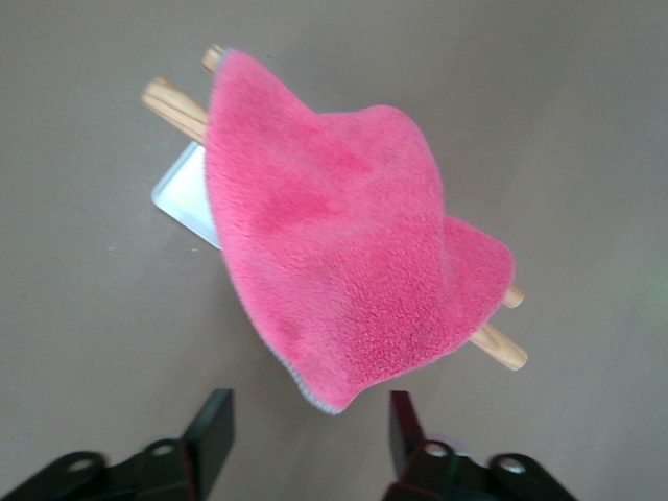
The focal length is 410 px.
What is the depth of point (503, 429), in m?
0.359
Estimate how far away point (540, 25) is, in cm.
39.7
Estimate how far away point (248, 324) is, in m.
0.301
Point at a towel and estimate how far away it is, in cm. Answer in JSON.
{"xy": [362, 284], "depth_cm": 16.3}
